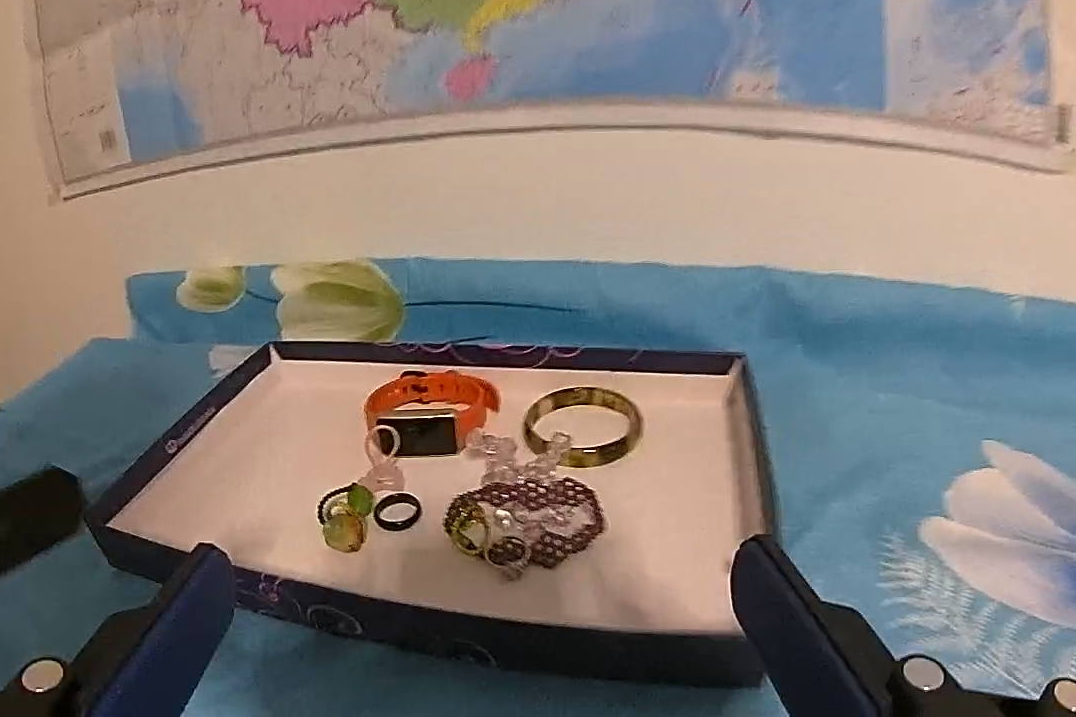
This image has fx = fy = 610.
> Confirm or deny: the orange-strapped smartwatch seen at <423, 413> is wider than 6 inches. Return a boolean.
false
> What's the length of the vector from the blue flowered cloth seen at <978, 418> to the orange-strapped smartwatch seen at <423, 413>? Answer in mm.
roughly 322 millimeters
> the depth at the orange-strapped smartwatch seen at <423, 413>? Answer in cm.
roughly 30.5 centimeters
